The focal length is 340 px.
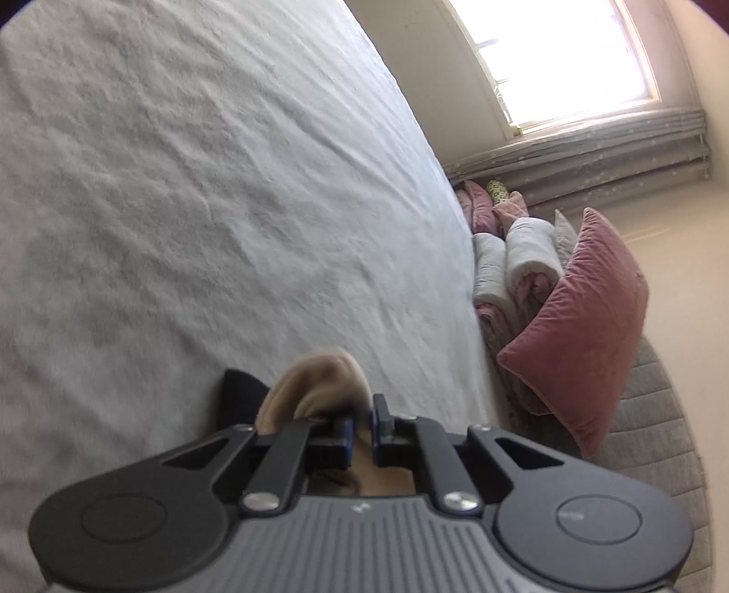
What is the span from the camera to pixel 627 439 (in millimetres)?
811

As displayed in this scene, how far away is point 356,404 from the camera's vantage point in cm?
12.1

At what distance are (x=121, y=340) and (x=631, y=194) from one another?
277.1 cm

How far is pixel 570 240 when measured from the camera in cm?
94.9

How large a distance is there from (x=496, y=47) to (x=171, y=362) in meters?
2.524

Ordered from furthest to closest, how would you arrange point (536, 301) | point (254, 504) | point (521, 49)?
1. point (521, 49)
2. point (536, 301)
3. point (254, 504)

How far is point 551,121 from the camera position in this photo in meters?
1.746

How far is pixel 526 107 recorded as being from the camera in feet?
5.949

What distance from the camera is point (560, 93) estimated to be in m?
1.662

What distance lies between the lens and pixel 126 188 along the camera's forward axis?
112mm

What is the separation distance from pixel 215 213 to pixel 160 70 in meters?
0.102

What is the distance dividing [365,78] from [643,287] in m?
0.972

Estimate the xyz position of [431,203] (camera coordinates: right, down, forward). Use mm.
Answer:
(160, -270, 738)

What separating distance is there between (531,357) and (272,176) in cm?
69.6

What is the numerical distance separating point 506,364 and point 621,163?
6.670ft

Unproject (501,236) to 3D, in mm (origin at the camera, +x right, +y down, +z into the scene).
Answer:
(660, -401, 1479)

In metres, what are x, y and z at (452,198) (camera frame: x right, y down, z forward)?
(0.327, -0.442, 1.143)

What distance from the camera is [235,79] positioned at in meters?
0.194

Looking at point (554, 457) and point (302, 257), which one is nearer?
point (554, 457)

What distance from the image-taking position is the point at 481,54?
1.626 meters

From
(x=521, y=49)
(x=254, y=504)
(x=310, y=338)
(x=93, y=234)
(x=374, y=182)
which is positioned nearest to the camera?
(x=254, y=504)

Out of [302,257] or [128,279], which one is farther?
[302,257]

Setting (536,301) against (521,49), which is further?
(521,49)
